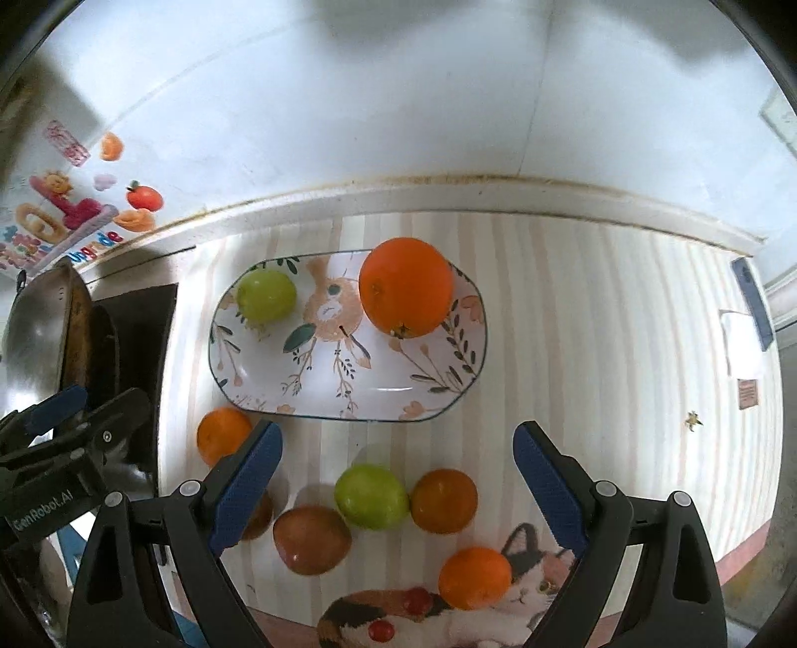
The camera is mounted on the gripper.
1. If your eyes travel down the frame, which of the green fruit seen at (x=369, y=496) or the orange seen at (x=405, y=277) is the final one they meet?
the green fruit
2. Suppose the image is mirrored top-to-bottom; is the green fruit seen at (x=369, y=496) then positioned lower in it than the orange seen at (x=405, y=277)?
no
